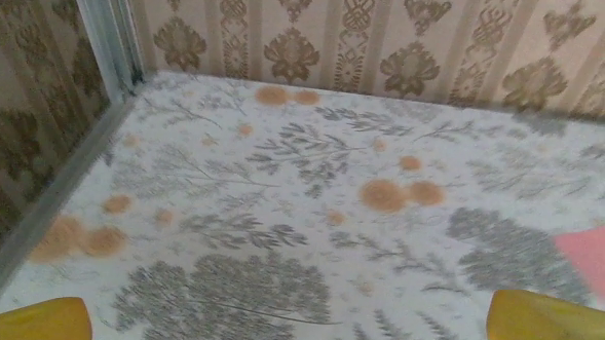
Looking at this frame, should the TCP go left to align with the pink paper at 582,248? No
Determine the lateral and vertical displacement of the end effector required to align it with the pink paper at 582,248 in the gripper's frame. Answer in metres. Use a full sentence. In the gripper's frame, pointing the fingers straight at the pink paper at 582,248 calls for a shift of 0.249 metres to the right and 0.132 metres down.
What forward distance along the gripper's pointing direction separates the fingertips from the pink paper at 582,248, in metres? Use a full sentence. Along the tool axis, the pink paper at 582,248 sits beyond the tool tip by 0.198 metres.
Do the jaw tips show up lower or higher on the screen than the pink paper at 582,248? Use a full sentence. In the image, the jaw tips appear lower than the pink paper at 582,248.
